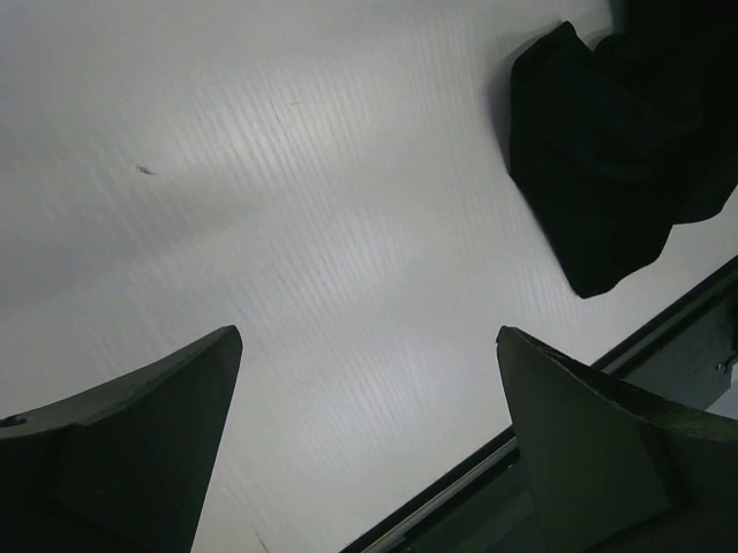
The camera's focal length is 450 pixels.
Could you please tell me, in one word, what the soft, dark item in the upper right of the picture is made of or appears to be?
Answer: Cloth
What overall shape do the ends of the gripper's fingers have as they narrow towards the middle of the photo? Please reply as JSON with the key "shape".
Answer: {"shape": "tapered"}
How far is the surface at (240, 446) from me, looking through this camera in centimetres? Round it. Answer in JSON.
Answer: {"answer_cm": 25}
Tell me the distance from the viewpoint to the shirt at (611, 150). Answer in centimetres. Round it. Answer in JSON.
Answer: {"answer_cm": 28}
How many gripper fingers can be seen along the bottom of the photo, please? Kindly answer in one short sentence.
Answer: There are two gripper fingers in view.
